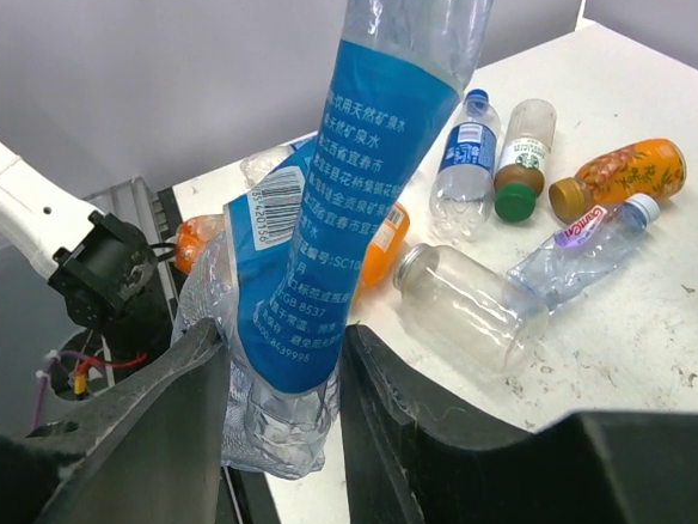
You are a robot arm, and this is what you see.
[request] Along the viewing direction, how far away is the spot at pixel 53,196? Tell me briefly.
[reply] It's roughly 40.6 cm from the lens.
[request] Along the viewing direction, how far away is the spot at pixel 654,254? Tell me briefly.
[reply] It's roughly 53.8 cm from the lens.
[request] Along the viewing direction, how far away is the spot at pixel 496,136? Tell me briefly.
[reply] It's roughly 64.1 cm from the lens.
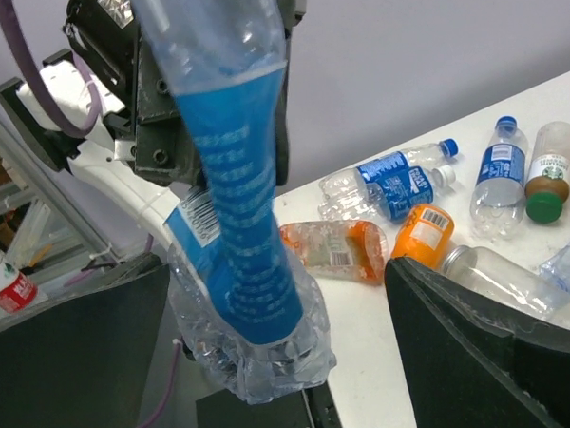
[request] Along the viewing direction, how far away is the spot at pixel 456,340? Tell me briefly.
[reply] It's roughly 9.2 cm from the lens.
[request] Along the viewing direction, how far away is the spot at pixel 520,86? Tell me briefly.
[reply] It's roughly 81.7 cm from the lens.
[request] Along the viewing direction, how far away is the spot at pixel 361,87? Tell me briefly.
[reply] It's roughly 74.5 cm from the lens.
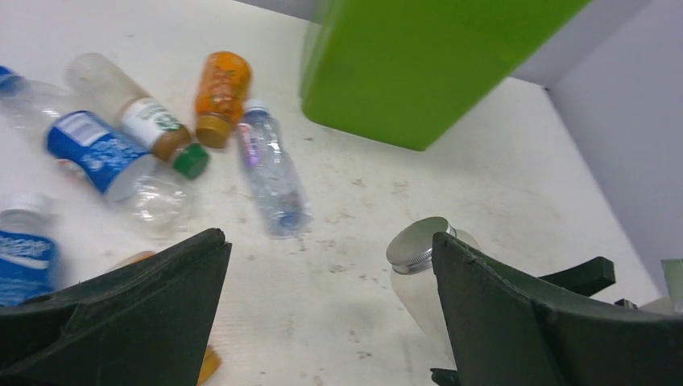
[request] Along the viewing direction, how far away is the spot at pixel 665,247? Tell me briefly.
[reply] It's roughly 67.2 cm from the lens.
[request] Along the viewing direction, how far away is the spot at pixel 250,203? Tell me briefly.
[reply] It's roughly 41.7 cm from the lens.
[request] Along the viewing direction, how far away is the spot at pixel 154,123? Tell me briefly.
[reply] It's roughly 36.2 cm from the lens.
